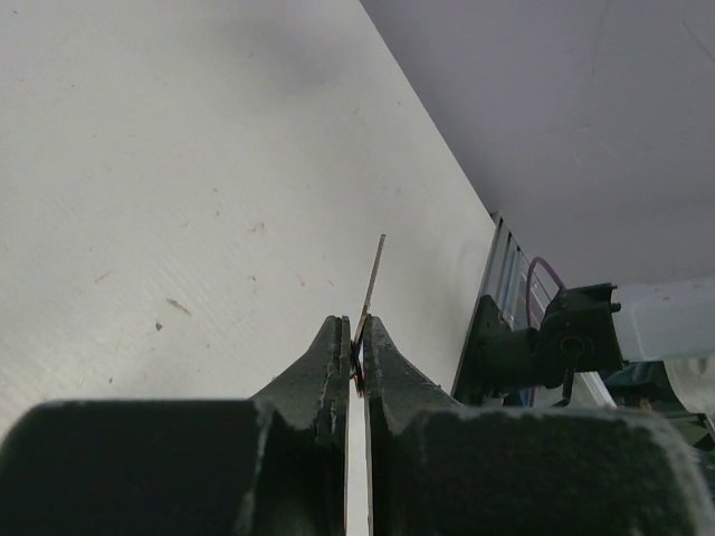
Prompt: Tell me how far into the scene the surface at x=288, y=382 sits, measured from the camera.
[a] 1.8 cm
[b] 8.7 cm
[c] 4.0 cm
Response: b

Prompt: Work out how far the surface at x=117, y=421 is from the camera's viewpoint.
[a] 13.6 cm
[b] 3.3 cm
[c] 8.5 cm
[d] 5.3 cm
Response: b

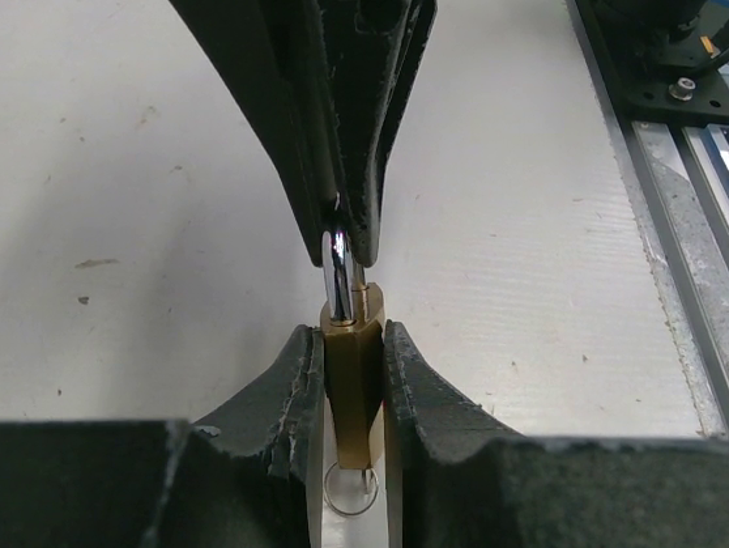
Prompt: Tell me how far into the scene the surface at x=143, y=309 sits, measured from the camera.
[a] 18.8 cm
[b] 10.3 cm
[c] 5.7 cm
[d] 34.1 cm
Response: a

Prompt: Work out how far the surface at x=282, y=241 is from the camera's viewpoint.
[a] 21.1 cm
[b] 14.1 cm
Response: a

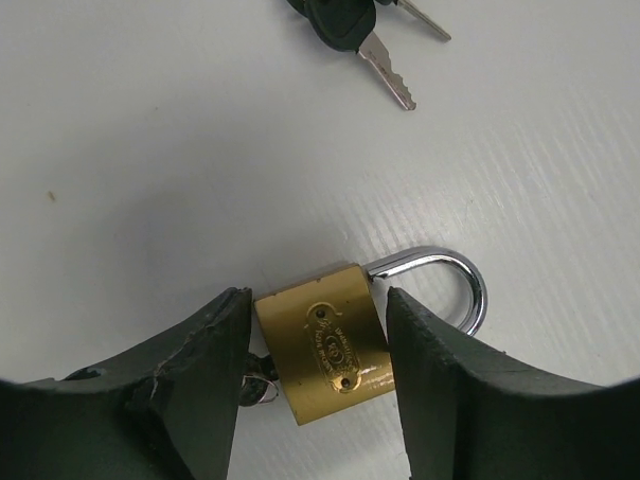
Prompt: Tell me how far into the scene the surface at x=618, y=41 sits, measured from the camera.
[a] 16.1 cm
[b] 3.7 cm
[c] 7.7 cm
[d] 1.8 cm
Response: a

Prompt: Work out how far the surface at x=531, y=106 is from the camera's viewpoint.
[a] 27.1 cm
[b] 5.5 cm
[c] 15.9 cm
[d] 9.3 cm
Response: c

